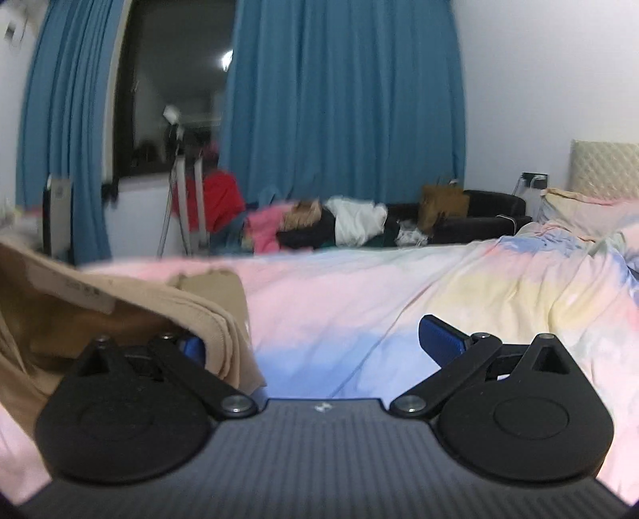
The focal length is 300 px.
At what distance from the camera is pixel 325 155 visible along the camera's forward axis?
1.609m

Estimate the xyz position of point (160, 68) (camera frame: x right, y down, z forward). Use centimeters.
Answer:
(-107.0, -120.6, 142.6)

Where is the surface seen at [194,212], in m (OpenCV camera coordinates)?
(-0.614, -0.188, 1.289)

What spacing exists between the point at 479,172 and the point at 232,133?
4.965ft

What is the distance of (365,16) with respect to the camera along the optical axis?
1356 mm

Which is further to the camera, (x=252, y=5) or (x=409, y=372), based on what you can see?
(x=252, y=5)

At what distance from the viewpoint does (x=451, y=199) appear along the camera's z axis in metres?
1.588

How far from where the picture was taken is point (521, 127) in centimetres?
127.6

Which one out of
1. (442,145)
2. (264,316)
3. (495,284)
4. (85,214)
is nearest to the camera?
(264,316)

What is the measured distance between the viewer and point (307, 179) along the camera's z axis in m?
1.632

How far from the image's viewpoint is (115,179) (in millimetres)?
1445

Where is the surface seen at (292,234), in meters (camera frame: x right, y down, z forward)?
(-0.141, -0.080, 1.301)

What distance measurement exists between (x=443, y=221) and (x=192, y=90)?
1.643m

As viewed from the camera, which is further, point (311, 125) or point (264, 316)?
point (311, 125)

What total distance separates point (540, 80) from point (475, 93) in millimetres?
525

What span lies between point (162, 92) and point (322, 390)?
77.77 inches

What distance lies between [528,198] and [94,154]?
2490 mm

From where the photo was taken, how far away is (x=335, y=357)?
34.5 centimetres

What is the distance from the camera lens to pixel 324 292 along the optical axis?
0.485 meters

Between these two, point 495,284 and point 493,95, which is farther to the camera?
point 493,95

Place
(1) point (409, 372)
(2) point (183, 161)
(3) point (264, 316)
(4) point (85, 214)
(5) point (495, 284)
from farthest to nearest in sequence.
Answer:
(4) point (85, 214), (2) point (183, 161), (5) point (495, 284), (3) point (264, 316), (1) point (409, 372)

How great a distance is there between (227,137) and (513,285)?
146.5 centimetres

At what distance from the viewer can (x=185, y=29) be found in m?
1.369
